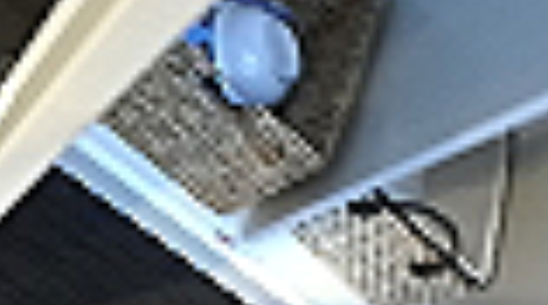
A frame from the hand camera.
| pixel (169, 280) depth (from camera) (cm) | 89.0 |
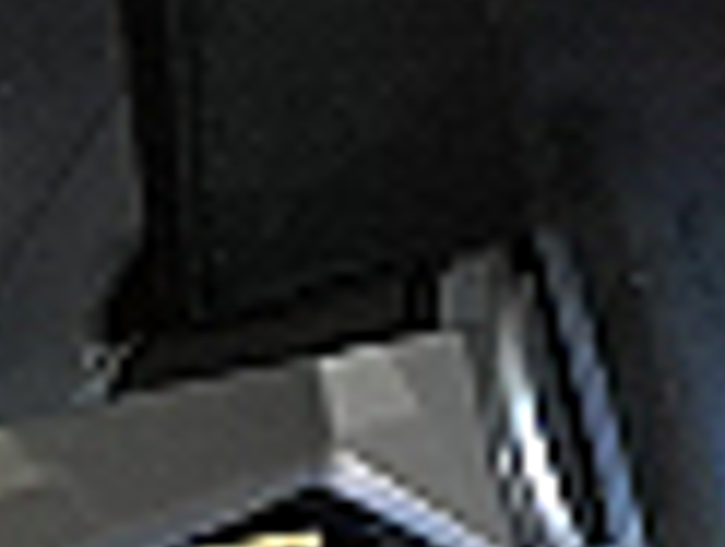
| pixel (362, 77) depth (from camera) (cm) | 49.7 |
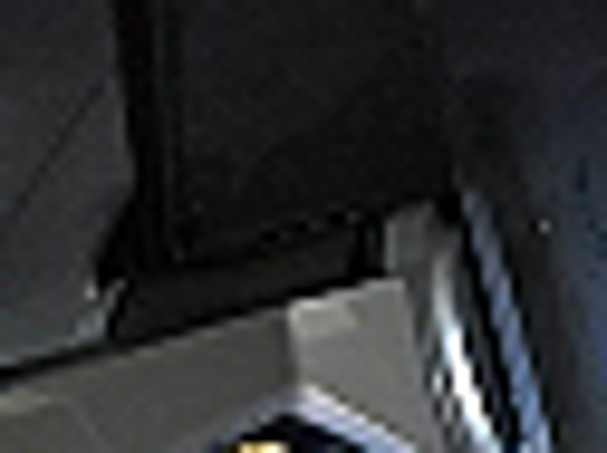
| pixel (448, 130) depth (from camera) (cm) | 44.3 |
